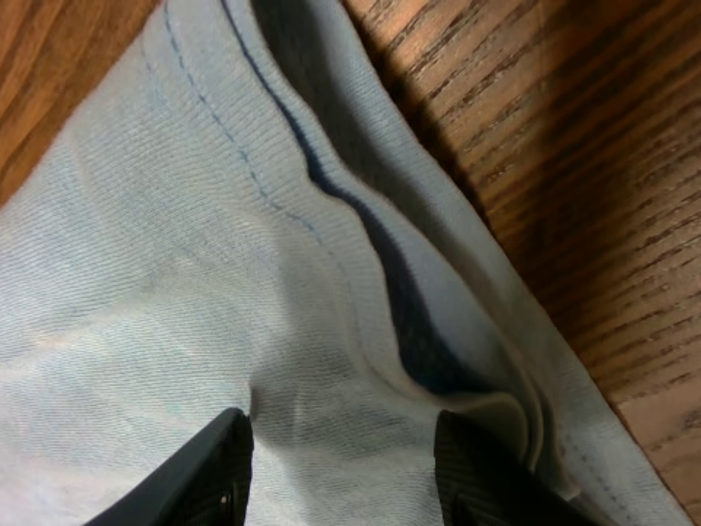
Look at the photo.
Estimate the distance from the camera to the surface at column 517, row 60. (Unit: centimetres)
It's about 6.5 cm away.

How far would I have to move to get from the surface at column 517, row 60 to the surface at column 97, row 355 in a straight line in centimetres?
Best guess: 11.8 cm.

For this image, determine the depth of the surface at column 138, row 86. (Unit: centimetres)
The surface at column 138, row 86 sits about 8.0 cm away.

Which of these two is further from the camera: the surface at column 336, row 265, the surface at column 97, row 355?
The surface at column 97, row 355, by depth.

